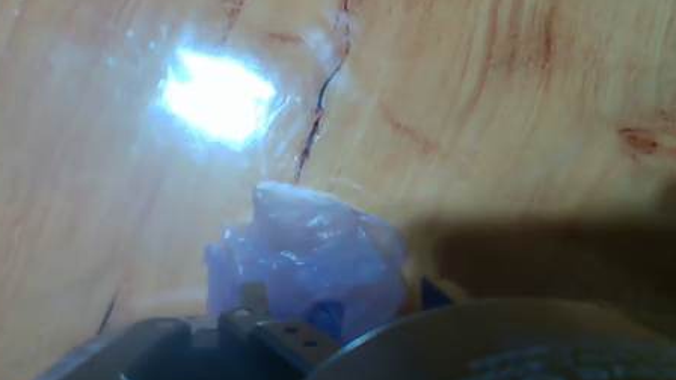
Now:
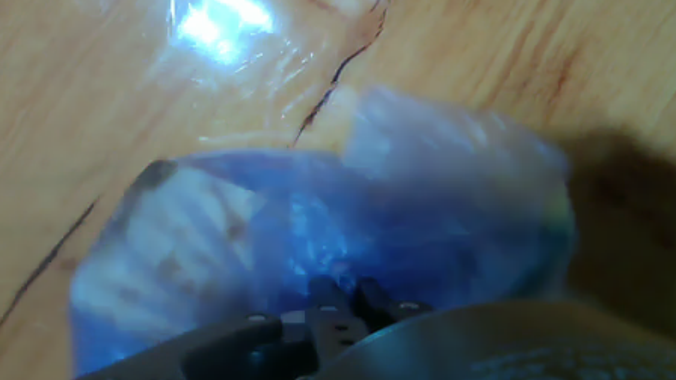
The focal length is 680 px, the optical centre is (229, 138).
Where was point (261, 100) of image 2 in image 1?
[251, 148]
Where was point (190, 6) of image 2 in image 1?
[156, 78]
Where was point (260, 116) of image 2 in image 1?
[254, 165]
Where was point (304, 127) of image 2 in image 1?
[302, 163]
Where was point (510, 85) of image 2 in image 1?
[497, 62]
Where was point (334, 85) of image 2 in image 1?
[320, 112]
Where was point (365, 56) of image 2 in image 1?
[342, 75]
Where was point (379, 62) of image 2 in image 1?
[357, 77]
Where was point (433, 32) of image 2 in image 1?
[402, 32]
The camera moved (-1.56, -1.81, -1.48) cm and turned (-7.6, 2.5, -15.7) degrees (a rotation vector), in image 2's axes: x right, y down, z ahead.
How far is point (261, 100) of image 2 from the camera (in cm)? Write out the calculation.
Same point in image 1: (251, 148)
Lens distortion: small
With the camera's turn undone = (251, 148) rotated by (7.6, -2.5, 15.7) degrees = (230, 60)
Shift in y = 60 − 100 = -40 px
Pixels from centre = 60 − 138 = -78 px
Depth = (focal length × move down − pixels from centre × move ahead) / shift = (680 × (-1.81) − (-78) × (-1.48)) / (-40) = (-1230.8 − 115.44) / (-40) = -1346.24 / (-40) = 33.7 cm
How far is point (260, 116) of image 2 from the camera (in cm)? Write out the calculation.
Same point in image 1: (254, 165)
Lens distortion: small
With the camera's turn undone = (254, 165) rotated by (7.6, -2.5, 15.7) degrees = (229, 77)
Shift in y = 77 − 116 = -39 px
Pixels from centre = 77 − 138 = -61 px
Depth = (focal length × move down − pixels from centre × move ahead) / shift = (680 × (-1.81) − (-61) × (-1.48)) / (-39) = (-1230.8 − 90.28) / (-39) = -1321.08 / (-39) = 33.9 cm
